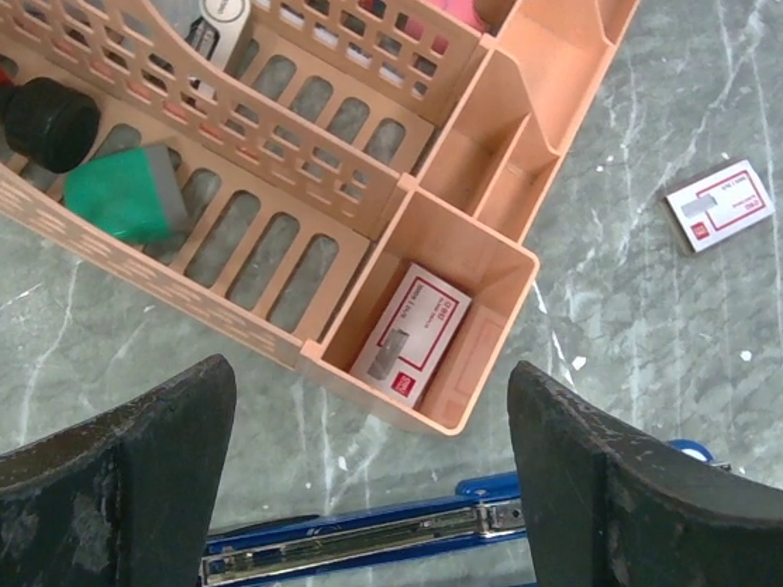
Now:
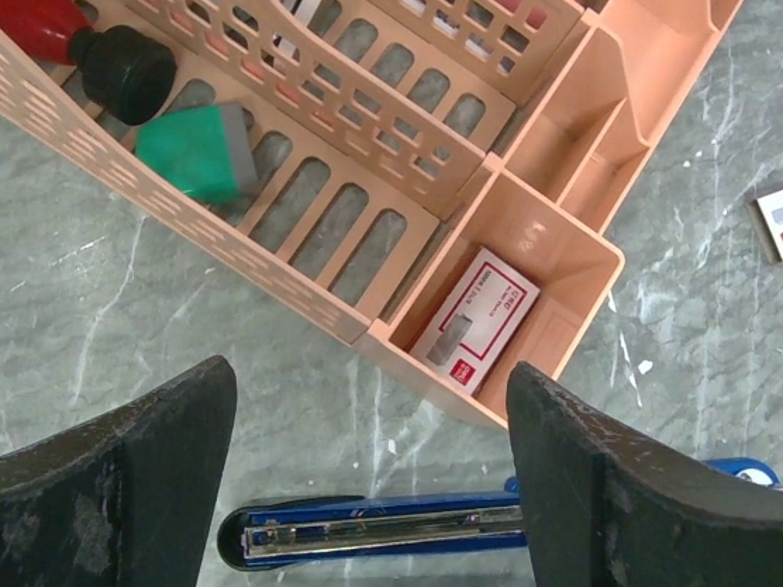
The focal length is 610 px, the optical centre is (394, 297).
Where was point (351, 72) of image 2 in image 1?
[267, 108]
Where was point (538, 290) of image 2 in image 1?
[470, 299]
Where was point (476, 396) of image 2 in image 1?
[418, 406]
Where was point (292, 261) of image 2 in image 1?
[229, 292]
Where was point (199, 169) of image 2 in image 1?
[127, 211]
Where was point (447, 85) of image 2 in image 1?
[367, 111]
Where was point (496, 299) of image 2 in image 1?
[429, 311]
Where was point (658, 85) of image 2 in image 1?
[563, 98]
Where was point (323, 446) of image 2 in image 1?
[274, 470]
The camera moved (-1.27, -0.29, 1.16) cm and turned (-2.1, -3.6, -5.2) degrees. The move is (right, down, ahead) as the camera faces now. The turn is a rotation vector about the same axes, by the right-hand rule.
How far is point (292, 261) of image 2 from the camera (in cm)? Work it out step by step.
Match in image 1: (229, 292)
Lens distortion: small
Corrected for the turn = (229, 292) rotated by (2.1, 3.6, 5.2) degrees = (271, 257)
Disparity in x = 271 - 292 = -21 px
Pixels from centre = 271 - 394 = -123 px
Depth = (focal length * move right - pixels from centre * move ahead) / disparity = (610 * (-1.27) - (-123) * 1.16) / (-21) = (-774.7 - (-142.68)) / (-21) = -632.02 / (-21) = 30.1 cm
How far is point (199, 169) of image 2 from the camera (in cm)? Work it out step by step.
Match in image 1: (127, 211)
Lens distortion: small
Corrected for the turn = (127, 211) rotated by (2.1, 3.6, 5.2) degrees = (180, 169)
Disparity in x = 180 - 199 = -19 px
Pixels from centre = 180 - 394 = -214 px
Depth = (focal length * move right - pixels from centre * move ahead) / disparity = (610 * (-1.27) - (-214) * 1.16) / (-19) = (-774.7 - (-248.24)) / (-19) = -526.46 / (-19) = 27.7 cm
